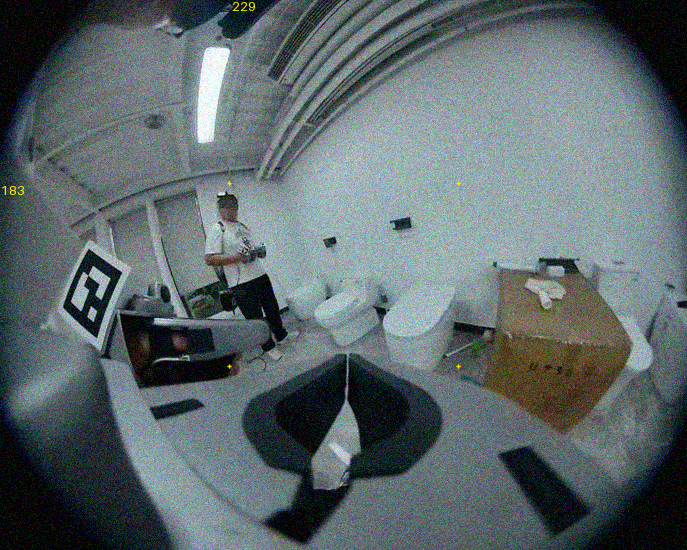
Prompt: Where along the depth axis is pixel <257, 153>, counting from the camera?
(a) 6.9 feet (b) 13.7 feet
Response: a

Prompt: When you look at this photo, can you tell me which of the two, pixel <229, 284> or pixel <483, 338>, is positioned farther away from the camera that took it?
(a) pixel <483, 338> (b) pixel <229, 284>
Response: b

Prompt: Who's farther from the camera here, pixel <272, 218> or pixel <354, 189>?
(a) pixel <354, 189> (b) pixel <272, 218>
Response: b

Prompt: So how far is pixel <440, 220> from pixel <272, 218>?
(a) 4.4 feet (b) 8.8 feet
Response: b

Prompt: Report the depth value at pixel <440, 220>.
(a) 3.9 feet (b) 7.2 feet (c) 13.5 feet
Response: a

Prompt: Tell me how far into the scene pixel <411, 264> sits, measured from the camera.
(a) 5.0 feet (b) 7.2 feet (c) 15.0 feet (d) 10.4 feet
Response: a

